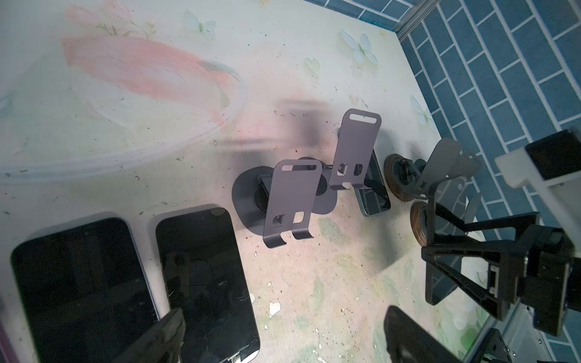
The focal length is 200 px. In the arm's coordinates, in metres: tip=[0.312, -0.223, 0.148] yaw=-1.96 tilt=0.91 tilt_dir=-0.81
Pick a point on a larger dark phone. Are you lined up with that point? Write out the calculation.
Larger dark phone: at (85, 296)
Going straight down, the gripper lands at: (218, 295)
Gap right in the picture ≈ -0.103 m
Gap up in the picture ≈ 0.003 m
Picture right, in the arm's axes = (cos(yaw), sin(yaw)) = (cos(-1.96), sin(-1.96)) = (-0.379, -0.925)
Picture up, in the arm's axes = (-sin(yaw), cos(yaw)) = (0.925, -0.379)
Move = gap right * picture right + gap up * picture up = -0.103 * (-0.379, -0.925) + 0.003 * (0.925, -0.379) = (0.042, 0.094) m
Goal = tip + move = (0.312, -0.223) + (0.042, 0.094) = (0.354, -0.129) m
Distance to move = sqrt(0.042^2 + 0.094^2) = 0.103 m
Lined up (within 0.02 m)? 0.103 >= 0.02, so no
